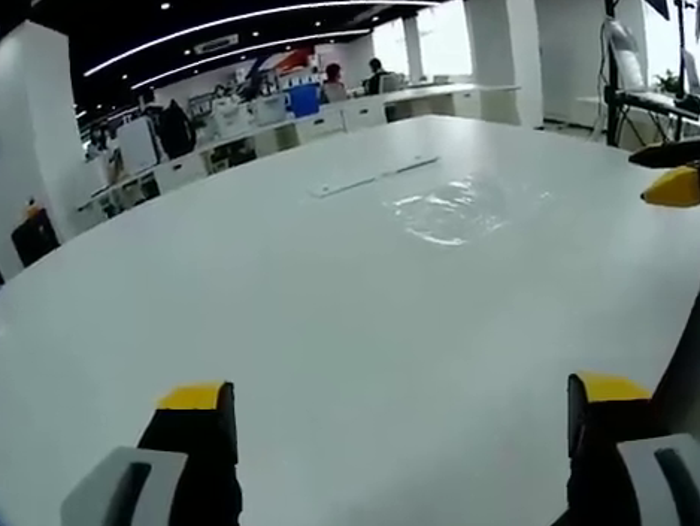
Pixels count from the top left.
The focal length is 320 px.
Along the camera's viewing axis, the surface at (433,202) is 48.8 centimeters out.
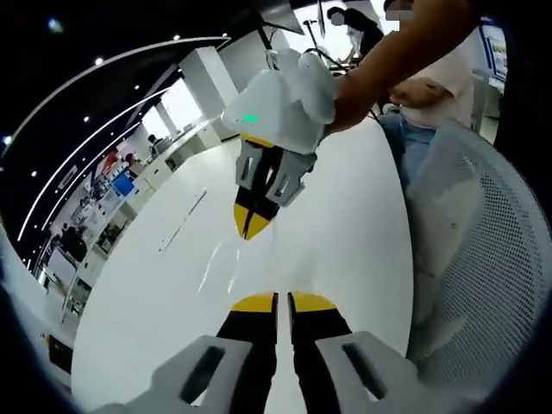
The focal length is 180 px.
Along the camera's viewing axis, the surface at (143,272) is 42.1 centimeters out.
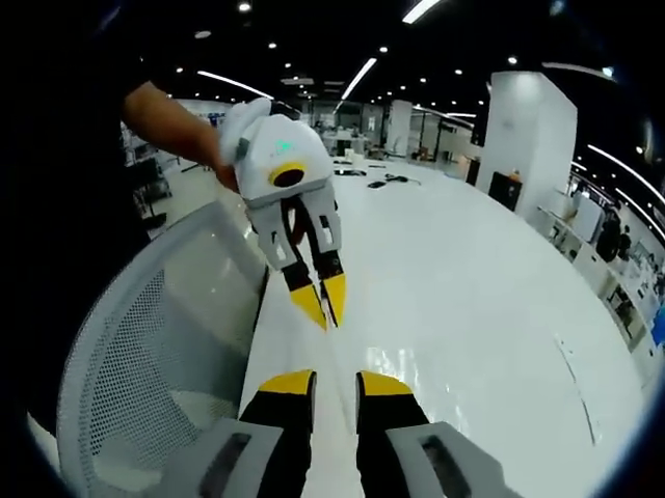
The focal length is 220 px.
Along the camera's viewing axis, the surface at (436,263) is 45.8 centimeters out.
